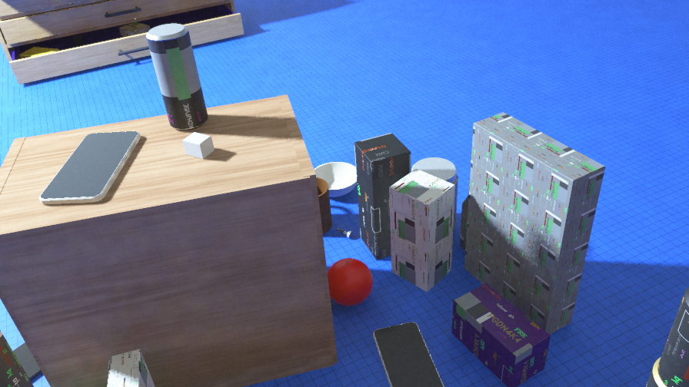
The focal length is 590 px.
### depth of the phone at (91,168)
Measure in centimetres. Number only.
72

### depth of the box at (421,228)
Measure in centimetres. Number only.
93

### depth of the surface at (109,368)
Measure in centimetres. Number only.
68

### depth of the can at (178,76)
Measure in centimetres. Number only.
76

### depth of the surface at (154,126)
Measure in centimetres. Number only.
82

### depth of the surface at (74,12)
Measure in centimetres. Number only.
192

